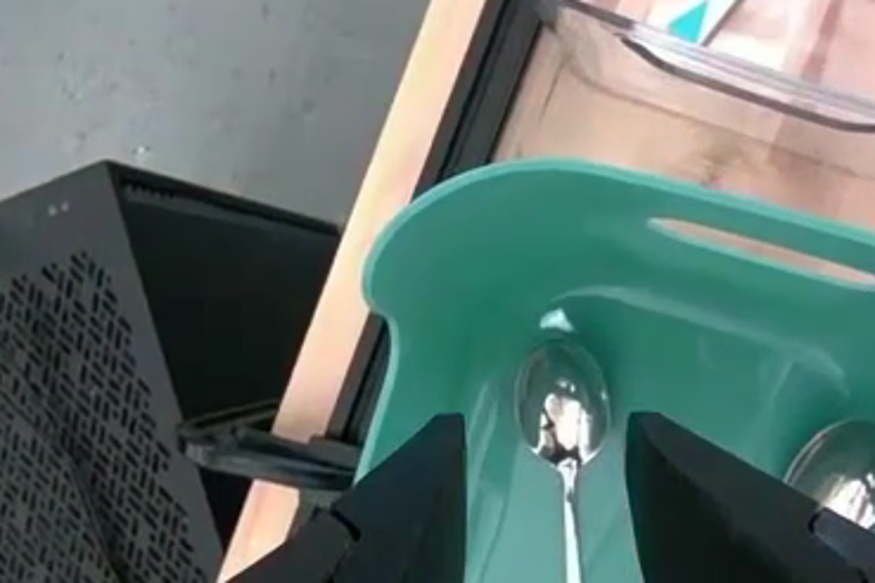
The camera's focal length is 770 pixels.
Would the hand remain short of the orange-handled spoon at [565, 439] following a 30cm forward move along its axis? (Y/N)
N
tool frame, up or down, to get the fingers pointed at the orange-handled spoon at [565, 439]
down
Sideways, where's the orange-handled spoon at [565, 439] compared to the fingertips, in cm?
right 2.1
